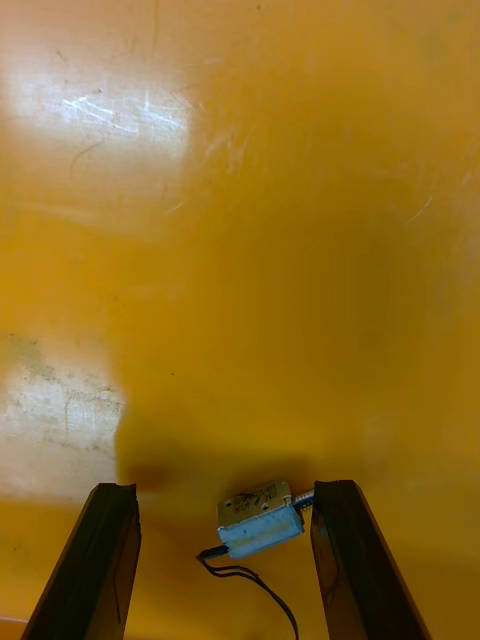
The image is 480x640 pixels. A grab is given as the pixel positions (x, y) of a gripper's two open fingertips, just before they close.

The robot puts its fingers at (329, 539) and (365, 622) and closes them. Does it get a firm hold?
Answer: No

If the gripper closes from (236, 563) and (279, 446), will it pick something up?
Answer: Yes

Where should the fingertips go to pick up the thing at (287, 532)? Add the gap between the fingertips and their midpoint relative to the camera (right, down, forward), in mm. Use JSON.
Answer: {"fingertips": [[234, 464], [284, 551]], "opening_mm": 34, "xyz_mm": [8, 55, 107]}

